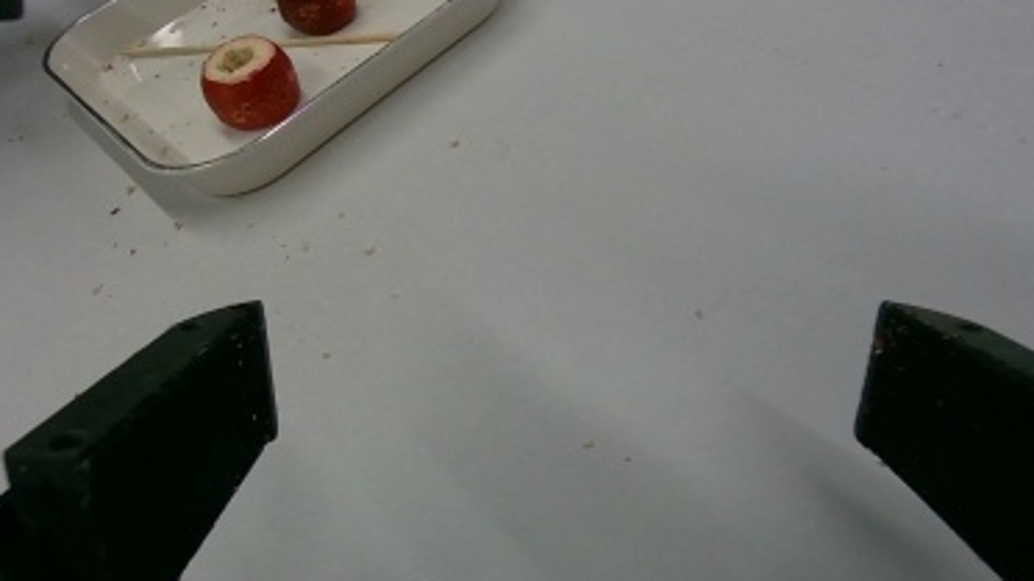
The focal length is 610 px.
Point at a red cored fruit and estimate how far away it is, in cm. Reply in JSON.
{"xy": [248, 73], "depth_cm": 19.0}
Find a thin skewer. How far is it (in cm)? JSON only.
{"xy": [307, 43], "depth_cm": 23.3}
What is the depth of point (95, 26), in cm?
25.2
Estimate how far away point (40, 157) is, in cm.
22.9
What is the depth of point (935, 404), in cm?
7.5
